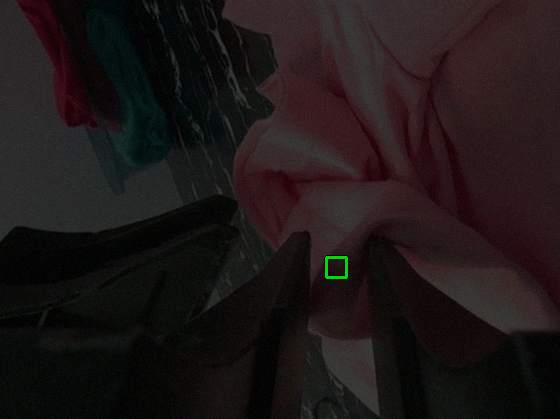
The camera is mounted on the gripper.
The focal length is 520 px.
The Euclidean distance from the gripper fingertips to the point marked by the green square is 0.6 centimetres.
